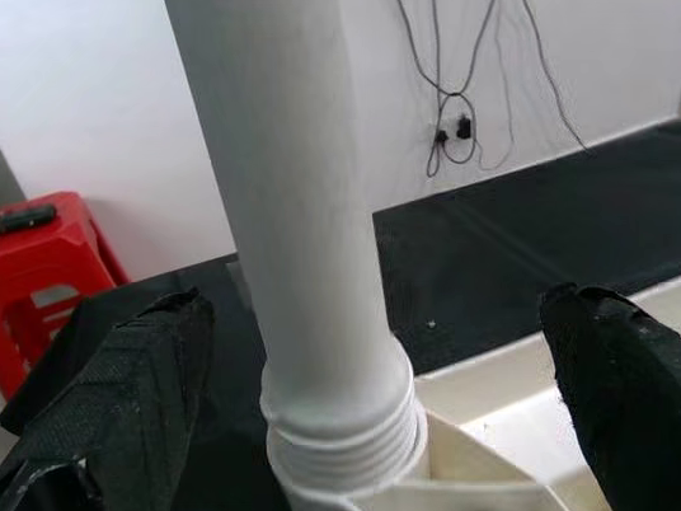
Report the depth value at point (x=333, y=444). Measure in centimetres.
14.9cm.
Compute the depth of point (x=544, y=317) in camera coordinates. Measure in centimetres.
10.2cm.
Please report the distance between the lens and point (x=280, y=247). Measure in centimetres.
12.7cm.
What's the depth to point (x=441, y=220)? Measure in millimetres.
316mm.
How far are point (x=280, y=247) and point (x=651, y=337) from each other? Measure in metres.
0.080m.
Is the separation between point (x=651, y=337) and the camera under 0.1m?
Yes.
